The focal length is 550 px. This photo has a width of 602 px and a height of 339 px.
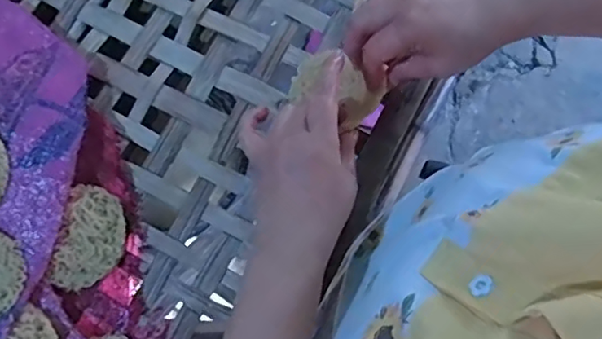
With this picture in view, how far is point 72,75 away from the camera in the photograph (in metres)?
0.465

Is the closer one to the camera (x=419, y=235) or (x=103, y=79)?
(x=419, y=235)

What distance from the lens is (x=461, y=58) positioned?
0.383 m

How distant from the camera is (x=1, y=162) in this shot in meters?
0.438

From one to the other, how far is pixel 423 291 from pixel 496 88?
1194 millimetres

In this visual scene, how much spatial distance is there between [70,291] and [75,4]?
0.251m

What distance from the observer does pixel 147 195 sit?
45.1 centimetres

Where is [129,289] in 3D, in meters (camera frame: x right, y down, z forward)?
(-0.131, 0.091, 0.435)

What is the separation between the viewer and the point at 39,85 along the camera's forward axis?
459 mm

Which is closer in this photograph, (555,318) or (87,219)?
(555,318)

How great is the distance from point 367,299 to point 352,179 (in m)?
0.084

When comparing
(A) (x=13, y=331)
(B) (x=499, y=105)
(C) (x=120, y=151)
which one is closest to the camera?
(A) (x=13, y=331)

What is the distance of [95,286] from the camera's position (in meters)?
0.431

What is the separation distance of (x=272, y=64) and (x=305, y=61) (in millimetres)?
28

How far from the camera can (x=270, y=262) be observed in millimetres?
367

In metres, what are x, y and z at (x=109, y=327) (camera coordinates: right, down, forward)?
(-0.143, 0.118, 0.431)

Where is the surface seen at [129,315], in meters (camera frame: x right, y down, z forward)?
(-0.128, 0.109, 0.430)

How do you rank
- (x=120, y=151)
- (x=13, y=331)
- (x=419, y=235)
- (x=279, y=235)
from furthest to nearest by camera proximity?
(x=120, y=151)
(x=13, y=331)
(x=279, y=235)
(x=419, y=235)

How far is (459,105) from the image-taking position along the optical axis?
138.8 cm

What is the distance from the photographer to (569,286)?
249mm

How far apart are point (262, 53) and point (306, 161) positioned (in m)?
0.149

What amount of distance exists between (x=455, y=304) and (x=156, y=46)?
0.335 metres

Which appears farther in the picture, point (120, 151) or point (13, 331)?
point (120, 151)
